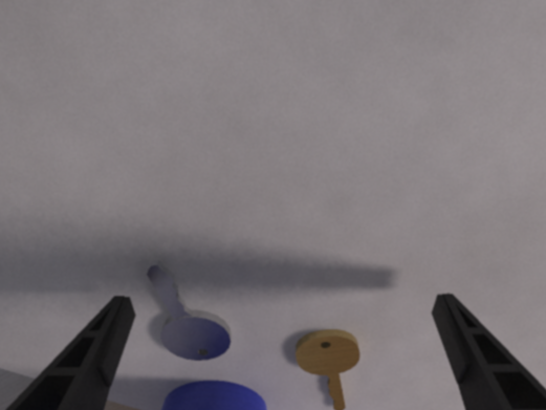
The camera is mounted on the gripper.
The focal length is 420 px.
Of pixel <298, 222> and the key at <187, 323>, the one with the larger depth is the key at <187, 323>.
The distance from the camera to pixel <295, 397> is 7.3 in.
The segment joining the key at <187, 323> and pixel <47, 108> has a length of 3.3 in.
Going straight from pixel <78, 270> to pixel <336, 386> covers 4.5 in.
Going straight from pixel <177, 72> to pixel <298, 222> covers 2.2 in.
